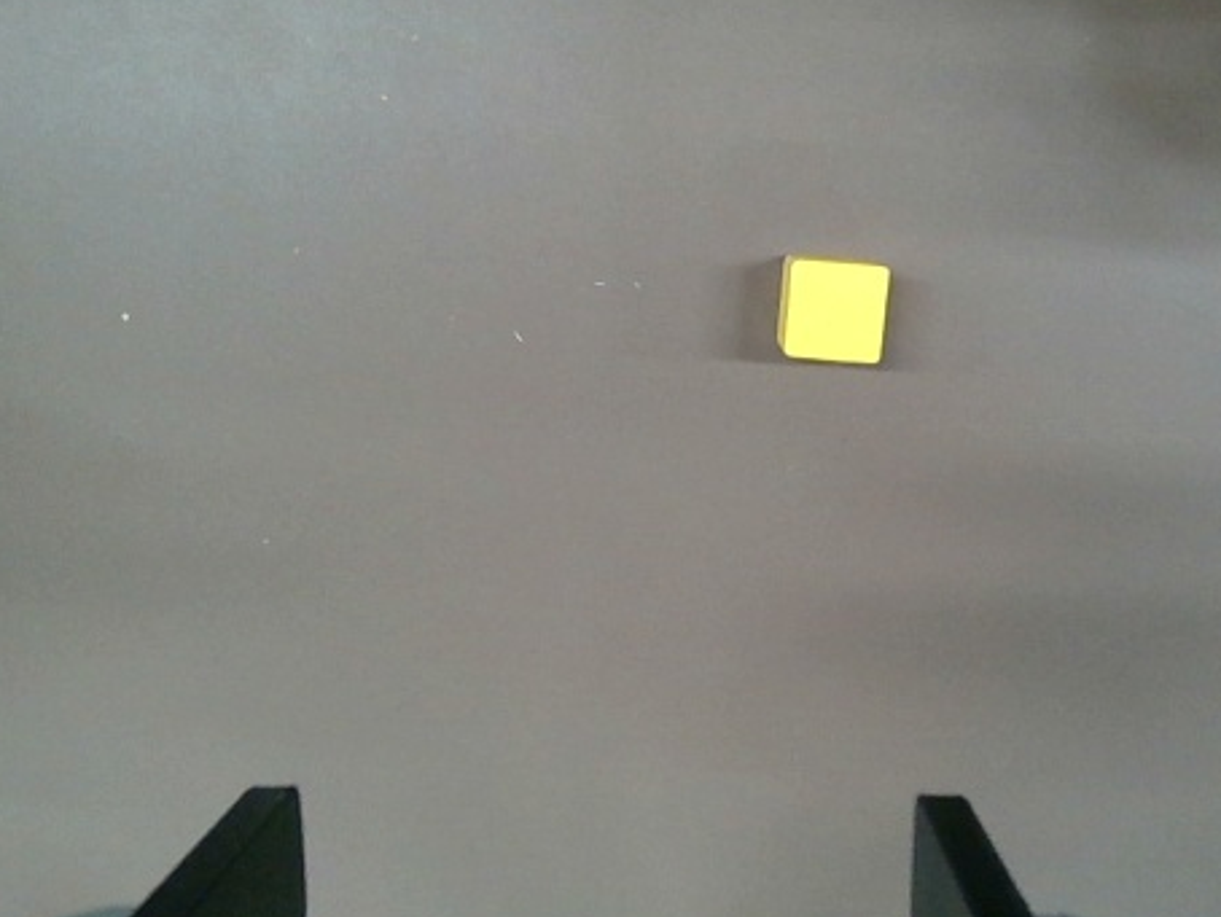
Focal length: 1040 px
<question>Could you tell me whether the block at 832,297 would fit into a gap 0.03 m wide?</question>
<answer>No</answer>
<question>How far does the camera sit from the block at 832,297?</question>
<answer>0.529 m</answer>
